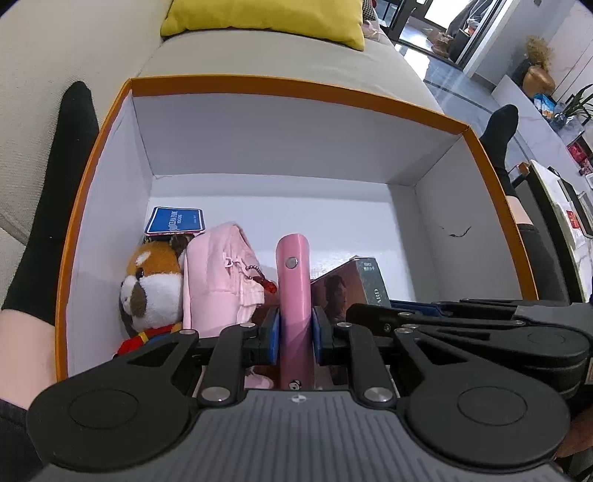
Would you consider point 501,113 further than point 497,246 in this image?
Yes

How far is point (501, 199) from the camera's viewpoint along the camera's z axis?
179 mm

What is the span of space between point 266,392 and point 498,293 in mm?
212

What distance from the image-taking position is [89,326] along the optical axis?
10.2 cm

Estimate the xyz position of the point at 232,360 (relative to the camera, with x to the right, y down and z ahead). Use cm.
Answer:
(-1.9, 3.3, 7.7)

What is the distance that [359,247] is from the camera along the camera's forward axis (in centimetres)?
25.2

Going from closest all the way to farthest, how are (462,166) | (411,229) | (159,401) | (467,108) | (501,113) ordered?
(159,401), (462,166), (411,229), (501,113), (467,108)

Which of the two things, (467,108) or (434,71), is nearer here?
(467,108)

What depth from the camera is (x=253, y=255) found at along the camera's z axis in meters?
0.16

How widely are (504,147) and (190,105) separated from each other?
20.71 inches

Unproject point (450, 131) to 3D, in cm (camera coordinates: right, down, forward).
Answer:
(14.1, -10.8, 21.1)

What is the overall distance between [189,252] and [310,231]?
0.414 ft

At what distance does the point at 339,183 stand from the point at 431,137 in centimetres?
10.5

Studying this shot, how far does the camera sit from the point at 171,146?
0.659ft

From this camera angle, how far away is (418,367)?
6.8 centimetres

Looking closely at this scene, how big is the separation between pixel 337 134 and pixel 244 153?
3.15 inches

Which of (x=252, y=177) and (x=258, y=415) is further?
(x=252, y=177)

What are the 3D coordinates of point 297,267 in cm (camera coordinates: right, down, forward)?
(0.0, 0.9, 14.0)

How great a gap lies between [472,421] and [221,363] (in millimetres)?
69

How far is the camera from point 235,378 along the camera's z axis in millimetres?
67

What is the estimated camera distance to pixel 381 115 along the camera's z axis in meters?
0.20

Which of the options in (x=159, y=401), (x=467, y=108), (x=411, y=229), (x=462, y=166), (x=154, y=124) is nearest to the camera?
(x=159, y=401)

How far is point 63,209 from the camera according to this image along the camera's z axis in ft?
0.58
